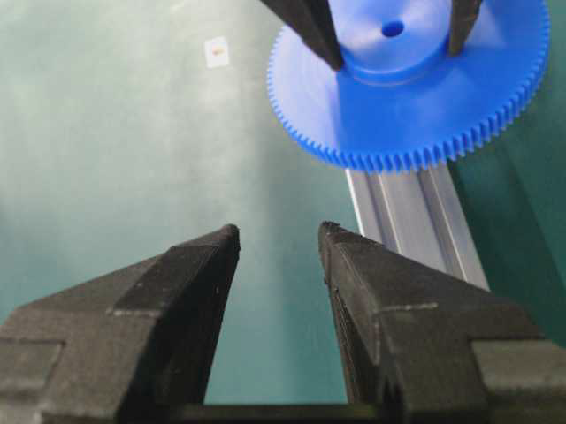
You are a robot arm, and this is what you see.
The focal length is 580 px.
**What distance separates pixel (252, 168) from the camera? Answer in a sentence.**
Pixel (252, 168) lies at roughly 40.1 cm from the camera.

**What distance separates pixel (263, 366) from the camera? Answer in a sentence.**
Pixel (263, 366) lies at roughly 33.4 cm from the camera.

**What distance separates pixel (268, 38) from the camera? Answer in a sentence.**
Pixel (268, 38) lies at roughly 45.5 cm from the camera.

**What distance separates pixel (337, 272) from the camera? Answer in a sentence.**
Pixel (337, 272) lies at roughly 14.0 cm from the camera.

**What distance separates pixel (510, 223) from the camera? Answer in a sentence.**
Pixel (510, 223) lies at roughly 33.7 cm from the camera.

